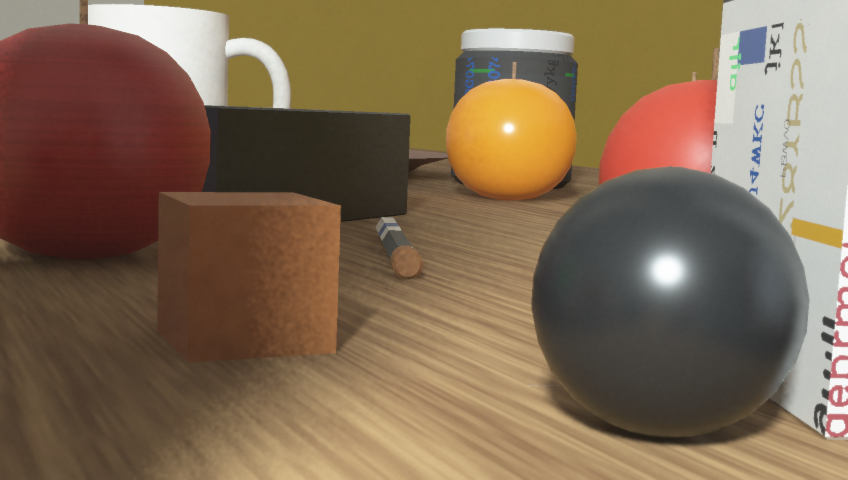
Prompt: Width across the ball, please. (in centimeters) Format: JSON
Response: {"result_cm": 4.1}

Prompt: The pencil is how far from the camera in centimeters? Format: JSON
Response: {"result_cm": 31.8}

Prompt: Range to the block at pixel (247, 274) in centimeters? Format: JSON
Response: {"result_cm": 20.6}

